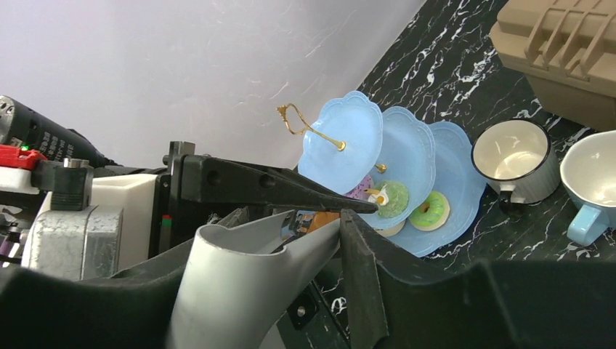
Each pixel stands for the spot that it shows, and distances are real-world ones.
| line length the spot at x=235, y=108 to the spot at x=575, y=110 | 63.6 centimeters |
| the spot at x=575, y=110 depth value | 40.1 centimeters |
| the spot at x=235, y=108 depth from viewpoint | 76.0 centimeters |
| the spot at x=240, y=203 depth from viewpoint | 16.5 centimeters |
